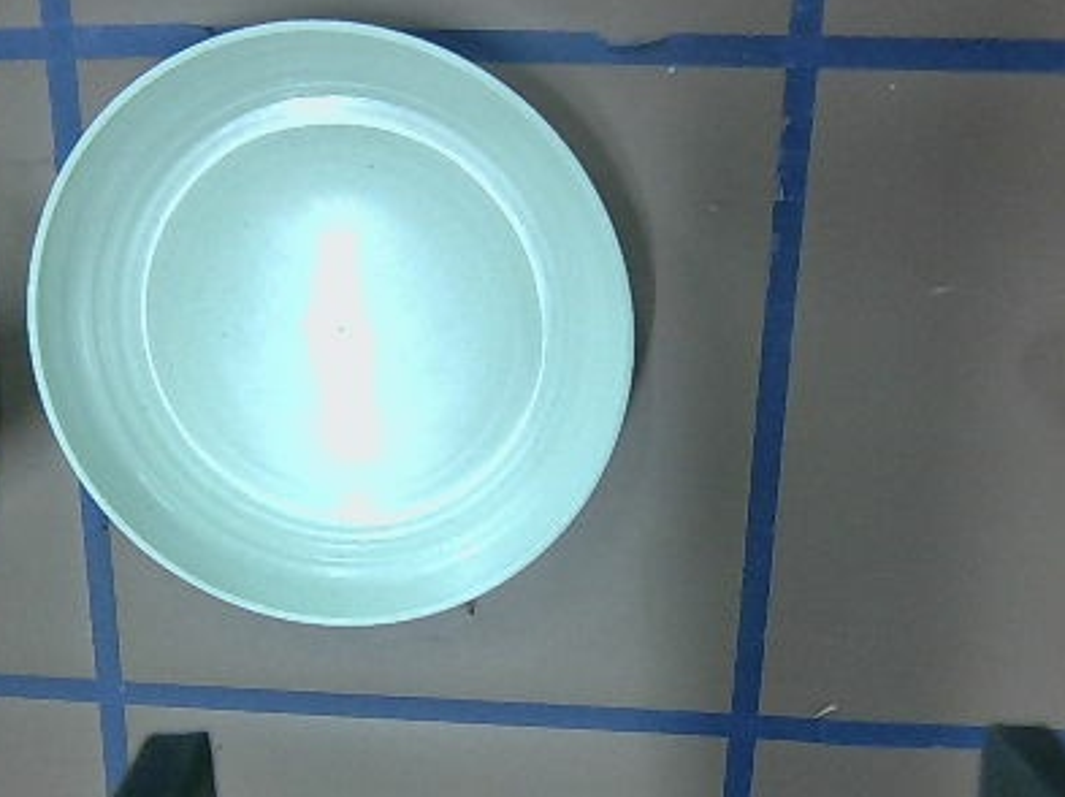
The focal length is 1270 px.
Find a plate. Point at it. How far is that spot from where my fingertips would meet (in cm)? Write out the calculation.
Where the fingertips would meet: pixel (595, 754), depth ≈ 15.9 cm
Plate: pixel (334, 302), depth ≈ 42.4 cm
Ahead = object depth - fingertip depth = 42.4 - 15.9 = 26.5 cm
Right of the fingertips ≈ -6.8 cm
Down from the fingertips ≈ -8.7 cm
Straight-line distance = √(ahead² + right² + down²) = √(26.5² + (-6.8)² + (-8.7)²) = 28.7 cm
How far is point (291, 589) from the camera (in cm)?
43.9
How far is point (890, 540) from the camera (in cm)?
44.1
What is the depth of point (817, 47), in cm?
39.4
